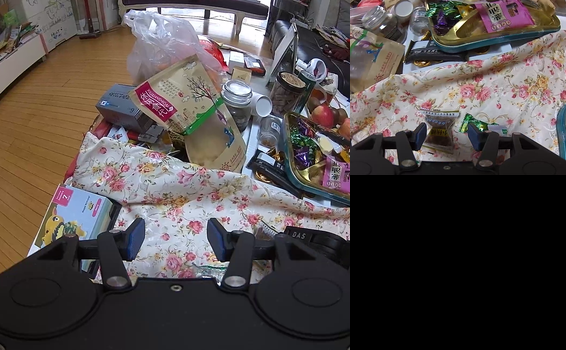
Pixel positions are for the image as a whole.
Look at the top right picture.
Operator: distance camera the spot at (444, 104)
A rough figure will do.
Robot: About 9 inches
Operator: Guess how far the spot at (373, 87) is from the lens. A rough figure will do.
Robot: About 8 inches
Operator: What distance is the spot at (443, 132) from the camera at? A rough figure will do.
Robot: About 8 inches
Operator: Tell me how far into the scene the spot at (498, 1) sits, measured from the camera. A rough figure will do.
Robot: About 8 inches
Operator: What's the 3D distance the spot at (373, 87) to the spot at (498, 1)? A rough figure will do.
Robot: About 12 inches
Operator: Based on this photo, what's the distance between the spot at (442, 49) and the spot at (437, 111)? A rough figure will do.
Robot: About 4 inches
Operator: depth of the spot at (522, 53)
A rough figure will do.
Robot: About 8 inches
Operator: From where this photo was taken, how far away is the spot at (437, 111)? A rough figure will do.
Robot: About 8 inches
